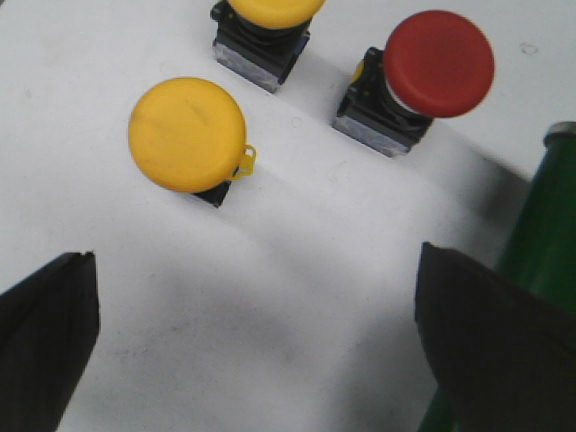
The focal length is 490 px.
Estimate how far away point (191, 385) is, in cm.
21.5
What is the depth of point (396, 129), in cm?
20.7
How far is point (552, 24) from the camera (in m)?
0.260
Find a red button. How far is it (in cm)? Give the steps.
Position in the image: (439, 57)
Opposite edges: (392, 32), (485, 94)
Span in pixels = √((485 - 392)² + (94 - 32)²) = 112 px
Physical span ≈ 3.8 cm
Depth = focal length × physical span / span in pixels = 490 × 3.8 / 112 = 16.6 cm
